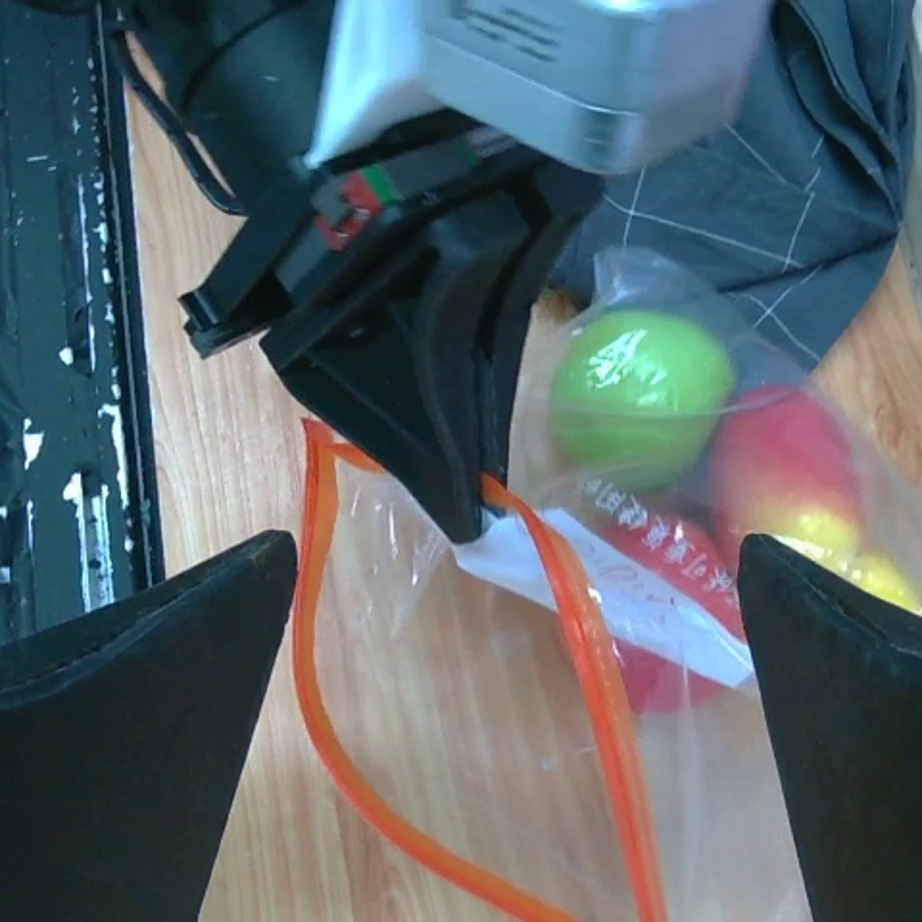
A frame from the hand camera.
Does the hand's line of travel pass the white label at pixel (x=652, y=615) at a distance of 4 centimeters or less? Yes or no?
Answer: no
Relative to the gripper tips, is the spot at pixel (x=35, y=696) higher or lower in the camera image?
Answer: lower
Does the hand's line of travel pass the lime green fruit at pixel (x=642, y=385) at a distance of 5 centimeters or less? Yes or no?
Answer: no
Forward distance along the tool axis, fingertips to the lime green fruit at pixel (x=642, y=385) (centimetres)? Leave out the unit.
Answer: 13.2
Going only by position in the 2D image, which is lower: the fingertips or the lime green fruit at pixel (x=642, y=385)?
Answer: the fingertips
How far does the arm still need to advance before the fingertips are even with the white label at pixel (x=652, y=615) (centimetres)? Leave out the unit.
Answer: 3.7
